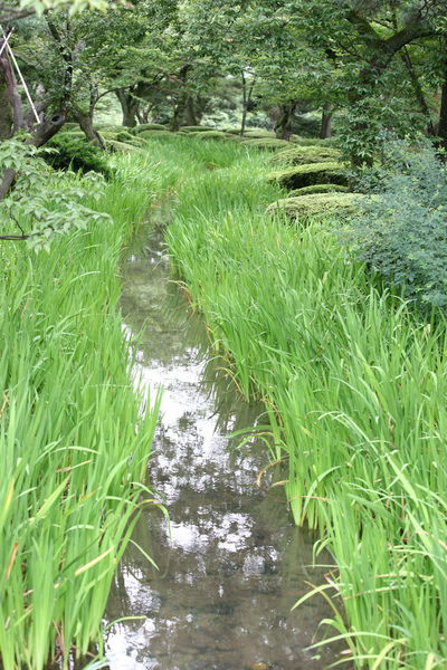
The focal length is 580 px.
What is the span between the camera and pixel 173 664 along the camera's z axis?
1.52 meters

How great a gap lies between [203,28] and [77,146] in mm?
2152

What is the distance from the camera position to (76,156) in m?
7.32

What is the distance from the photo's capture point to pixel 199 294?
14.5ft

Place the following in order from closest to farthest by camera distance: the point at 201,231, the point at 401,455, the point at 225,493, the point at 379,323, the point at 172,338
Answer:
1. the point at 401,455
2. the point at 225,493
3. the point at 379,323
4. the point at 172,338
5. the point at 201,231

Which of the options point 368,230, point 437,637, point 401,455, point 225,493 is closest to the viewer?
point 437,637

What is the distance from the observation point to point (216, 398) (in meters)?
3.23

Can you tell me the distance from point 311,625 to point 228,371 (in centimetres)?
181

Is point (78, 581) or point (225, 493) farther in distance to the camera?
point (225, 493)

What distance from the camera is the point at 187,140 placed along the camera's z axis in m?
15.0

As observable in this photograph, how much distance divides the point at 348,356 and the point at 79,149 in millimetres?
5813

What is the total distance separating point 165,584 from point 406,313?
76.1 inches

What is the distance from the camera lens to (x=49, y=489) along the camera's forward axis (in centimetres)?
166

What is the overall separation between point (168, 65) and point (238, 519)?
16323 millimetres

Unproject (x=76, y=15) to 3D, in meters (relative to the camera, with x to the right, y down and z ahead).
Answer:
(-1.62, -3.54, 6.39)

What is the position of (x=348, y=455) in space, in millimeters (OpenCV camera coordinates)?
(449, 432, 2082)

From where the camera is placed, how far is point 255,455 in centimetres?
266

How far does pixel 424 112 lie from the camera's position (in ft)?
20.2

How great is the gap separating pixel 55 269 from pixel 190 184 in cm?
409

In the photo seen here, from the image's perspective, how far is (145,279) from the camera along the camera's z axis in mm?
5414

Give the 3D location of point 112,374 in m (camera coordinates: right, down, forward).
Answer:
(-0.49, 0.17, 2.52)

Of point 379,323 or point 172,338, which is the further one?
point 172,338

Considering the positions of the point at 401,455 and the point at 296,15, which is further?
the point at 296,15
